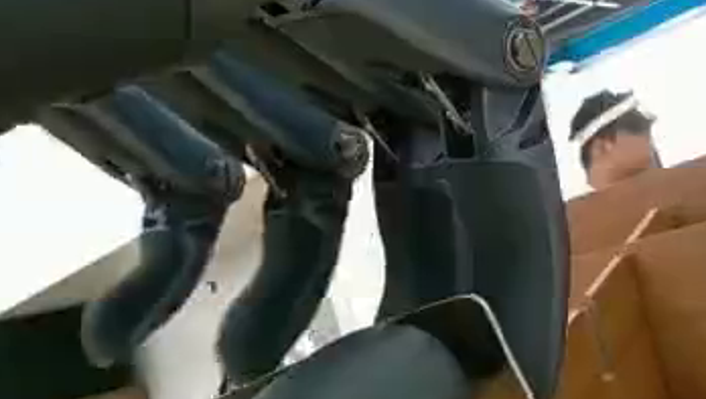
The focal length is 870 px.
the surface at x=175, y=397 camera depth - 1042 mm.
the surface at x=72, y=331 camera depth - 1087 mm.
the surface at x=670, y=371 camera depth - 220 mm.
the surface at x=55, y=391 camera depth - 1052 mm.
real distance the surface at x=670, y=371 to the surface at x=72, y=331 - 968 mm.
